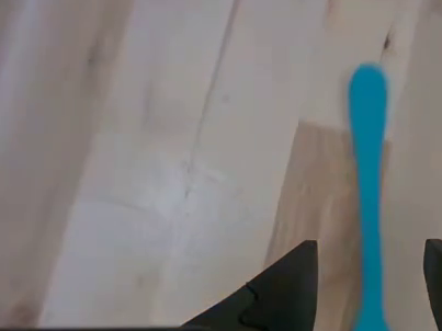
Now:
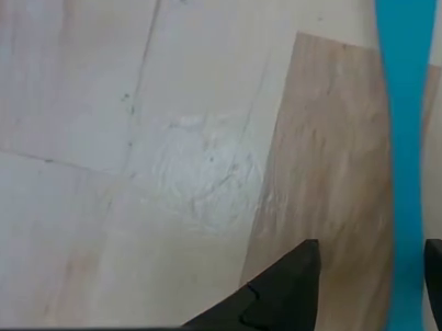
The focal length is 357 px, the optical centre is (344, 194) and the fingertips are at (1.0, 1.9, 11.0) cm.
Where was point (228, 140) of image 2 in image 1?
[252, 191]
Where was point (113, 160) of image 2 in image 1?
[172, 204]
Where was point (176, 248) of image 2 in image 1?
[214, 266]
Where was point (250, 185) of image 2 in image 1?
[266, 221]
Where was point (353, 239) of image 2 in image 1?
[335, 257]
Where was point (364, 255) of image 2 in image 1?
[342, 268]
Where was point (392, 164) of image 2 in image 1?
[359, 206]
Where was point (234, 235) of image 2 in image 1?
[254, 255]
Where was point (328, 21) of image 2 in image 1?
[318, 112]
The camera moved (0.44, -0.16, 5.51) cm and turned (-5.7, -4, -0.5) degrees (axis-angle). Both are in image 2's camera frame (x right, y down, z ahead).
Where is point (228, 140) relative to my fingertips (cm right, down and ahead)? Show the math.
In image 1: (252, 191)
Lens distortion: small
With the camera's turn undone = (252, 191) rotated by (5.7, 4, 0.5) degrees = (278, 155)
Disparity in x = 278 - 228 = 50 px
Pixels from centre = 278 - 344 = -66 px
Depth = (focal length · move right - pixels from centre · move ahead) / disparity = (357 · 0.44 - (-66) · 5.51) / 50 = (157.08 - (-363.66)) / 50 = 520.74 / 50 = 10.4 cm
Right of the camera = (x - centre x) · depth / focal length = (228 - 344) · 10.4 / 357 = -3.4 cm
Down from the camera = (y - centre y) · depth / focal length = (140 - 194) · 10.4 / 357 = -1.6 cm
From the fingertips = (right, down, depth) - fingertips = (-3.4, -1.6, 10.4) - (1.0, 1.9, 11.0) = (-4.4, -3.5, -0.6) cm
Would closing now pinch that exact spot? no
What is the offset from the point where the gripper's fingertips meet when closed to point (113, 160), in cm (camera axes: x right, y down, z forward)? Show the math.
In image 1: (172, 204)
Lens distortion: small
With the camera's turn undone = (172, 204) rotated by (5.7, 4, 0.5) degrees = (201, 167)
Disparity in x = 201 - 113 = 88 px
Pixels from centre = 201 - 344 = -143 px
Depth = (focal length · move right - pixels from centre · move ahead) / disparity = (357 · 0.44 - (-143) · 5.51) / 88 = (157.08 - (-787.93)) / 88 = 945.01 / 88 = 10.7 cm
Right of the camera = (x - centre x) · depth / focal length = (113 - 344) · 10.7 / 357 = -6.9 cm
Down from the camera = (y - centre y) · depth / focal length = (160 - 194) · 10.7 / 357 = -1.0 cm
From the fingertips = (right, down, depth) - fingertips = (-6.9, -1.0, 10.7) - (1.0, 1.9, 11.0) = (-7.9, -2.9, -0.3) cm
Would closing now pinch that exact spot? no
